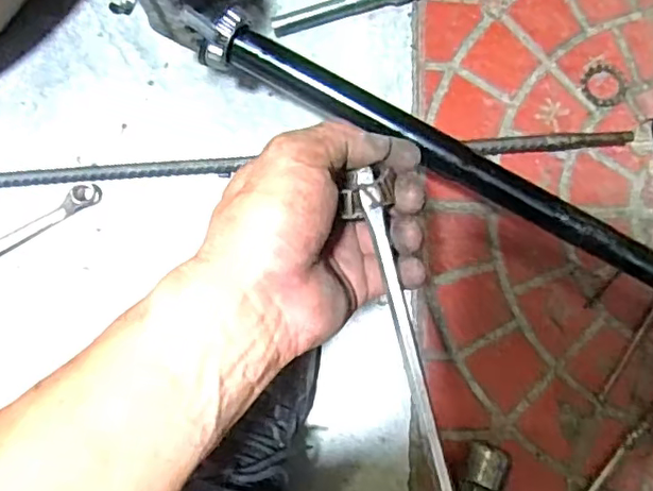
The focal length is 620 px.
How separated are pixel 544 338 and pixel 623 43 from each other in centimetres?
27.4

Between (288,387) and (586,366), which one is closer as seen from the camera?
(288,387)

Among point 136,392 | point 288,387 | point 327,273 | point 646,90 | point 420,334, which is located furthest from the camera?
point 646,90

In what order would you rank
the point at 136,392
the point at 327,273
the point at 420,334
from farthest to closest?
the point at 420,334
the point at 327,273
the point at 136,392

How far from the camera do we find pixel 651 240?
528 mm

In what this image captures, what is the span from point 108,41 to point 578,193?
0.42 metres

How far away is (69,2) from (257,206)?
388 millimetres

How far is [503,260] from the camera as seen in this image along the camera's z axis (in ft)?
1.68

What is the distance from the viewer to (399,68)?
20.89 inches

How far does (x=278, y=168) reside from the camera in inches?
10.89

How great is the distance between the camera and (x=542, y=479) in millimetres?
490

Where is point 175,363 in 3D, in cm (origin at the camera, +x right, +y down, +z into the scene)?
(-6.1, 4.8, 24.7)

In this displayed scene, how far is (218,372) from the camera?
0.836ft

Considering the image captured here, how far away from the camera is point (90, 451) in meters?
0.23

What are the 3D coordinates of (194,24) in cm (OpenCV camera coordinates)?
(-8.6, -14.4, 40.7)

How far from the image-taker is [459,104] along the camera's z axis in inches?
20.80

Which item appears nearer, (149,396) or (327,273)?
(149,396)

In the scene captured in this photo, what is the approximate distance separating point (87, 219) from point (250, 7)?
0.23 meters

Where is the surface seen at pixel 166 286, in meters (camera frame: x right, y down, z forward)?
(-0.067, 0.017, 0.257)

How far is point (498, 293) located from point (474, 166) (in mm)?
126

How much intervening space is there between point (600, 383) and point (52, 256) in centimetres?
46.7

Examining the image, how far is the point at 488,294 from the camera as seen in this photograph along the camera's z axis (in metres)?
0.51

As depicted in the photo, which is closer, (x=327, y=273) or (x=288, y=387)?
(x=327, y=273)
